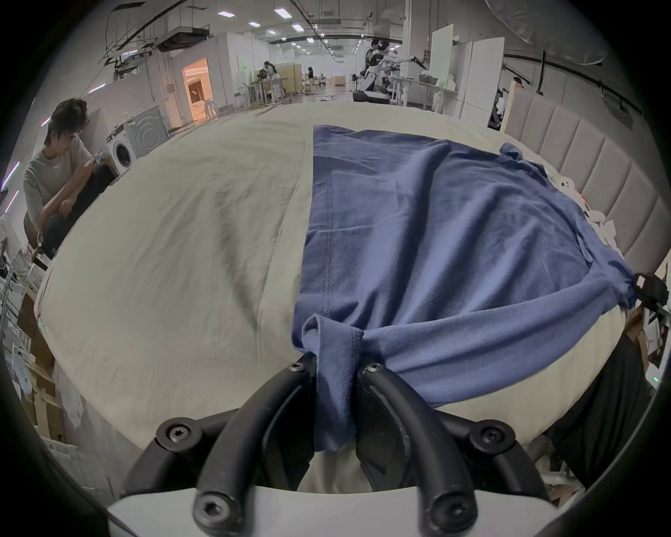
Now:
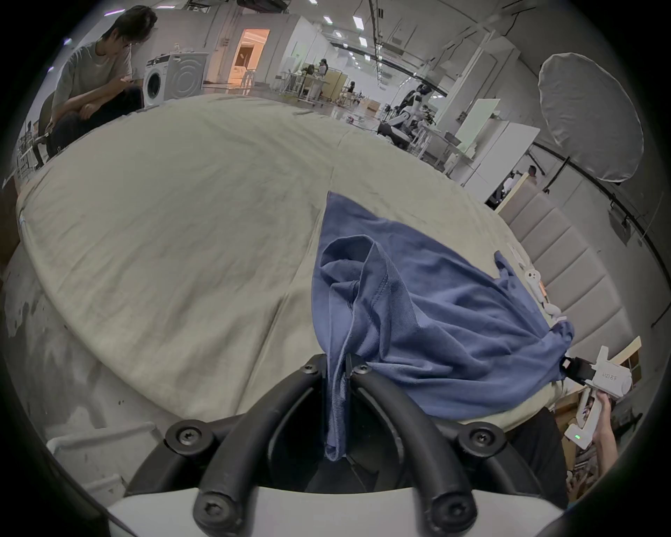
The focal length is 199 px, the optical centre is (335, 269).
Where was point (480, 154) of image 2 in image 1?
[461, 83]
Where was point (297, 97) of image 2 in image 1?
[264, 103]
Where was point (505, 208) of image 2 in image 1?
[508, 124]
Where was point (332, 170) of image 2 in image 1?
[303, 144]
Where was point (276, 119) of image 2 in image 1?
[237, 126]
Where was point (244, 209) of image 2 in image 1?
[207, 224]
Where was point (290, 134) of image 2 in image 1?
[253, 132]
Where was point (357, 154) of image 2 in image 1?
[330, 121]
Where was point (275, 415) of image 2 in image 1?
on the gripper
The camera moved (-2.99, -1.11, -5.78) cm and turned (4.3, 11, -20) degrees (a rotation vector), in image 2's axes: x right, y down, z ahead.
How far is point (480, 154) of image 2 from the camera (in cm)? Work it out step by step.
Same point in image 1: (461, 83)
Lens distortion: too large to triangulate
Depth ≈ 254.9 cm
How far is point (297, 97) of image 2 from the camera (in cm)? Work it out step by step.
Same point in image 1: (264, 103)
Lens distortion: too large to triangulate
Depth ≈ 403.3 cm
